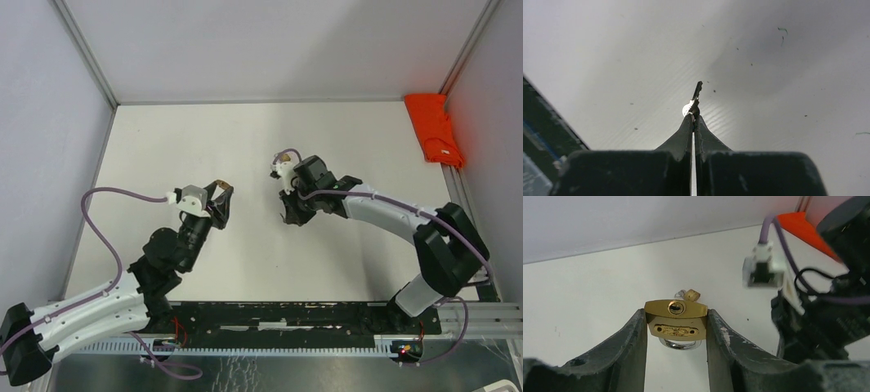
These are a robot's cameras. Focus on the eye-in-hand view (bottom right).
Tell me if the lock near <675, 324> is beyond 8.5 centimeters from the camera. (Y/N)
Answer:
Y.
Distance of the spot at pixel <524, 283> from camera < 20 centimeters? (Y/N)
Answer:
N.
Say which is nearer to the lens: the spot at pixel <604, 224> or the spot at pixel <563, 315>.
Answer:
The spot at pixel <563, 315>.
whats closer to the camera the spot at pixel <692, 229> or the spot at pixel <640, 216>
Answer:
The spot at pixel <640, 216>.
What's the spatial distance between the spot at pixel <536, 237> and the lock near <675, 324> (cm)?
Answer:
Approximately 59.9 centimeters.
